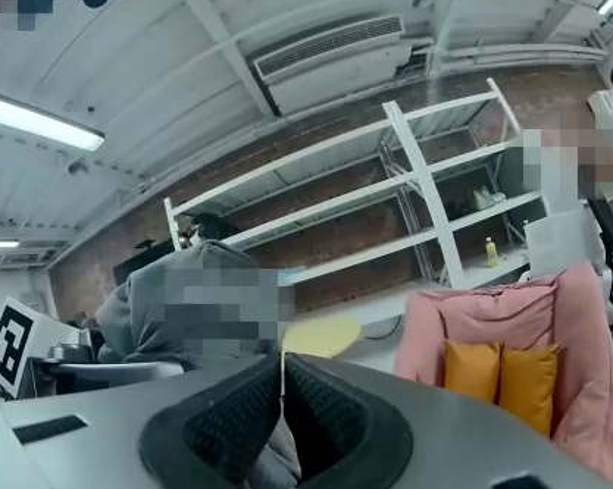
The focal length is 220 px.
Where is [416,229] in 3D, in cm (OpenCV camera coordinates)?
(101.7, -13.6, 196.2)

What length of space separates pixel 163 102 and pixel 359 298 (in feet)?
8.636

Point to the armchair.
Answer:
[579, 375]

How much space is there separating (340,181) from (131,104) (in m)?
2.081

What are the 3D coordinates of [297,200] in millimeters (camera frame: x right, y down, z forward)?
(-85, -440, 2190)

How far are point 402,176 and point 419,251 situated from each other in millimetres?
831

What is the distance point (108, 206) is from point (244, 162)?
231.2 cm

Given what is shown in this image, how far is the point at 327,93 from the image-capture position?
195.1cm

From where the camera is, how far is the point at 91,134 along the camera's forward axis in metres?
1.158

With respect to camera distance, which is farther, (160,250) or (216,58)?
(160,250)

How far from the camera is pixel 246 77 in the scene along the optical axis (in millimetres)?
1577

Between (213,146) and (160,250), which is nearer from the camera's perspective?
(160,250)

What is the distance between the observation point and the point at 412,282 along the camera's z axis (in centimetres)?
195.1

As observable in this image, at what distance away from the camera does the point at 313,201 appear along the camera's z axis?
216.7 centimetres

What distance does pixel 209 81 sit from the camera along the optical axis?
163.9 cm

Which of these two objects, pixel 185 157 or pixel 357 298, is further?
pixel 185 157

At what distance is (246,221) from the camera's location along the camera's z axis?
2265 mm

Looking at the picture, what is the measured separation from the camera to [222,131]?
2.353m
